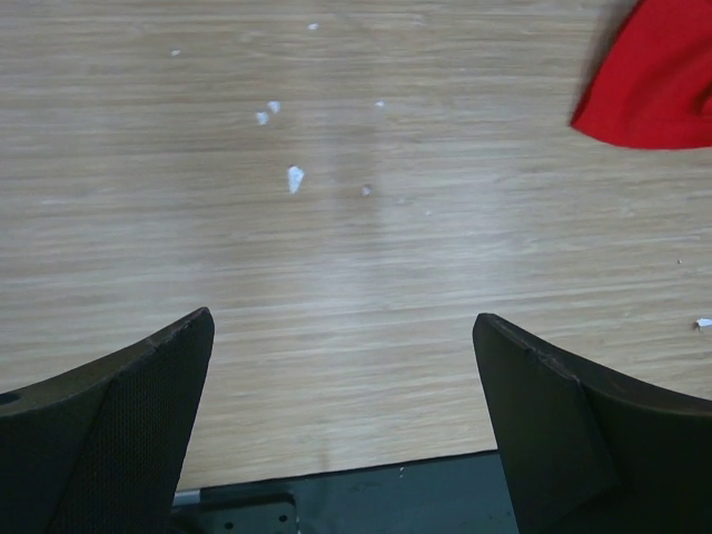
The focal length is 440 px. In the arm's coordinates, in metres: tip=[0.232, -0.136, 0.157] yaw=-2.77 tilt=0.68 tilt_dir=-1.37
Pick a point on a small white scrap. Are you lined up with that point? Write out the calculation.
Small white scrap: at (295, 175)
Going straight down, the gripper lands at: (318, 251)
Error right in the picture: about -0.015 m
Error up in the picture: about 0.051 m
Picture right, in the arm's axes = (cos(yaw), sin(yaw)) = (cos(-2.77), sin(-2.77)) = (-0.932, -0.363)
Picture up, in the arm's axes = (-sin(yaw), cos(yaw)) = (0.363, -0.932)
Move = error right * picture right + error up * picture up = -0.015 * (-0.932, -0.363) + 0.051 * (0.363, -0.932) = (0.032, -0.042) m
Target = tip + move = (0.232, -0.136) + (0.032, -0.042) = (0.264, -0.178) m
Distance to move = sqrt(0.032^2 + (-0.042)^2) = 0.053 m
Lined up (within 0.02 m)? 0.053 >= 0.02, so no
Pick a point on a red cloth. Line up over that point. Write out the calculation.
Red cloth: at (649, 97)
Going straight down, the gripper lands at: (318, 251)
Error right in the picture: about 0.224 m
Error up in the picture: about 0.105 m
Picture right, in the arm's axes = (cos(yaw), sin(yaw)) = (cos(-2.77), sin(-2.77)) = (-0.932, -0.363)
Picture up, in the arm's axes = (-sin(yaw), cos(yaw)) = (0.363, -0.932)
Move = error right * picture right + error up * picture up = 0.224 * (-0.932, -0.363) + 0.105 * (0.363, -0.932) = (-0.171, -0.179) m
Target = tip + move = (0.232, -0.136) + (-0.171, -0.179) = (0.061, -0.315) m
Distance to move = sqrt((-0.171)^2 + (-0.179)^2) = 0.248 m
Lined up already (within 0.02 m)? 0.248 >= 0.02, so no
